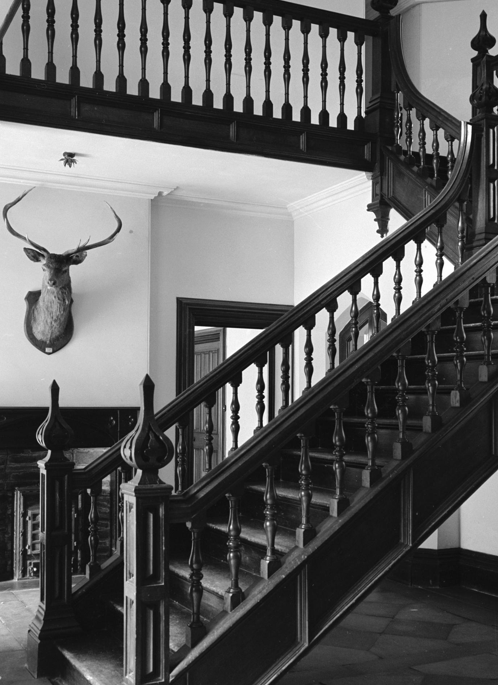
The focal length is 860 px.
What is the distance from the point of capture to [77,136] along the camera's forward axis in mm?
6169

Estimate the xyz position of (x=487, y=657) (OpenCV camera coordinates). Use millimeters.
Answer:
(1376, 1813, 4927)

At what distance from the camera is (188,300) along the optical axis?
822 cm

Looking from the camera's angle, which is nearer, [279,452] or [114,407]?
[279,452]

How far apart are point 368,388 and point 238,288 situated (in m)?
4.66

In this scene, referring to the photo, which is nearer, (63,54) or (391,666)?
(391,666)

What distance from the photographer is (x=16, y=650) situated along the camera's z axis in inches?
201

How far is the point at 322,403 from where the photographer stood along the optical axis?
383 centimetres

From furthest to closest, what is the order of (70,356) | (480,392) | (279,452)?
(70,356)
(279,452)
(480,392)

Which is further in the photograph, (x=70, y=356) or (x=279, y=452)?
(x=70, y=356)

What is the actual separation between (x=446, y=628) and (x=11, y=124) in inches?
173

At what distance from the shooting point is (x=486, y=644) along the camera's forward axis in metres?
5.17

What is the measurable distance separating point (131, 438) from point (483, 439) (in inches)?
69.6

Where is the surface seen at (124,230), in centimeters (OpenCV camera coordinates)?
(-112, -101, 781)

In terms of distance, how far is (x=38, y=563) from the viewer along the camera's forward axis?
7.15 meters

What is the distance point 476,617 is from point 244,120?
12.8ft

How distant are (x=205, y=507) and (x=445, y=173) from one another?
390 centimetres

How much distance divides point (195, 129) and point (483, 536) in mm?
3814

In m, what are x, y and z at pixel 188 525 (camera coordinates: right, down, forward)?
(-0.28, 0.84, 3.96)

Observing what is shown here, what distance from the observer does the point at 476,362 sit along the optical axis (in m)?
4.89

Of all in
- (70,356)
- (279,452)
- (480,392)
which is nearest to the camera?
(480,392)

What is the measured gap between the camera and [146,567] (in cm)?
348

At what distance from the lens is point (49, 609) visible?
4649mm
